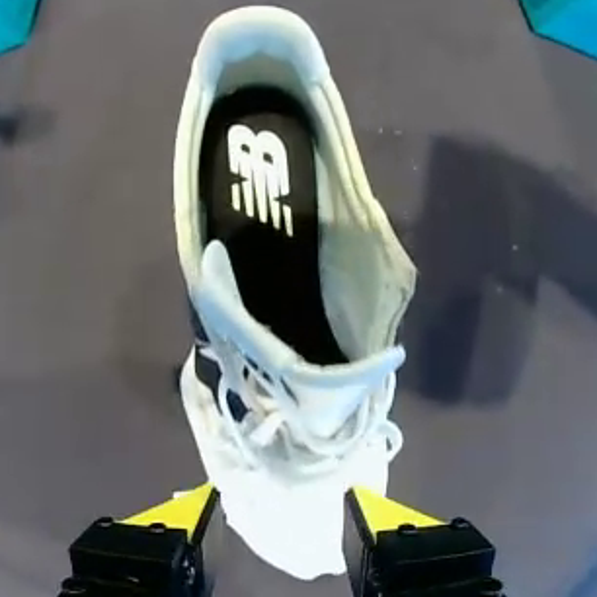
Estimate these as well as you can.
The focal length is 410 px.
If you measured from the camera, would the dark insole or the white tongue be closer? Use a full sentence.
Of the dark insole and the white tongue, the lower depth value goes to the white tongue.
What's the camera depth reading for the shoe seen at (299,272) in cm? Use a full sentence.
Looking through the camera, the shoe seen at (299,272) is about 20.5 cm away.
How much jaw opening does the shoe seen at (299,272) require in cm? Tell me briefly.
The shoe seen at (299,272) is roughly 7.6 cm across.
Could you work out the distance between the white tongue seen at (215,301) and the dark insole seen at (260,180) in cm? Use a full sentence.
distance from the white tongue seen at (215,301) to the dark insole seen at (260,180) is roughly 9.2 cm
